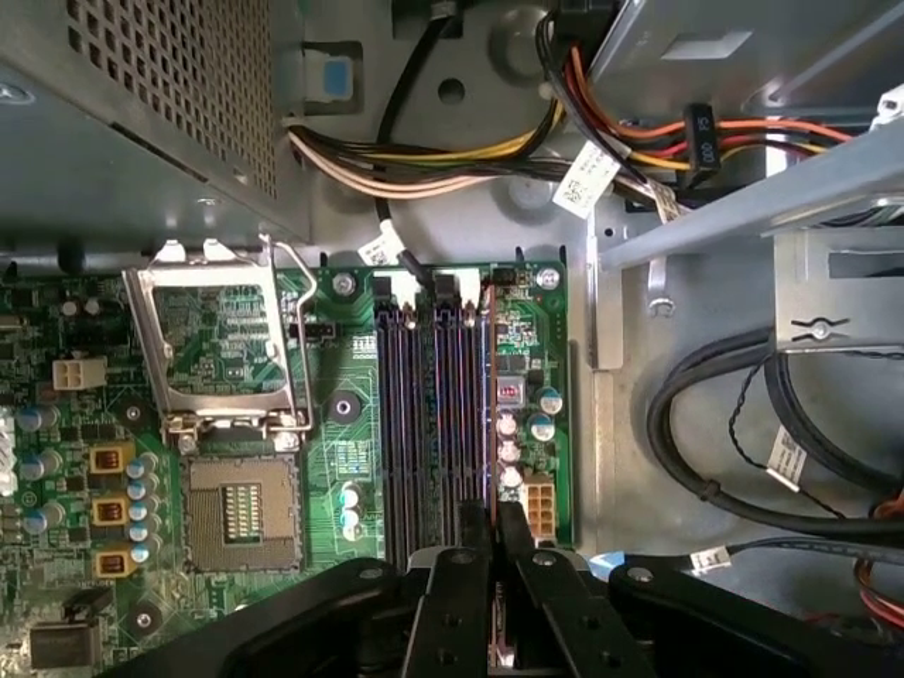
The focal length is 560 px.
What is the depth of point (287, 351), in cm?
18.0
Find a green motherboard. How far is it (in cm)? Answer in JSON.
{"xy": [136, 537], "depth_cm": 19.0}
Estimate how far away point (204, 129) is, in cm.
11.5
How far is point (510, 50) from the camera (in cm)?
20.5
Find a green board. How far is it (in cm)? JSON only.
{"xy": [215, 331], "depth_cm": 19.6}
